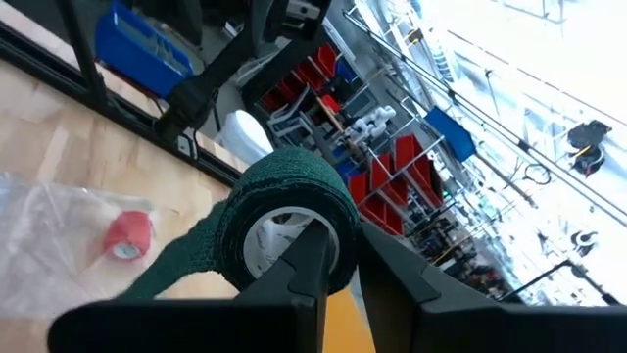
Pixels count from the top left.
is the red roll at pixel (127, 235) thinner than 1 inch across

No

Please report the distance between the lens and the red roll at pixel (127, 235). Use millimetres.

411 millimetres

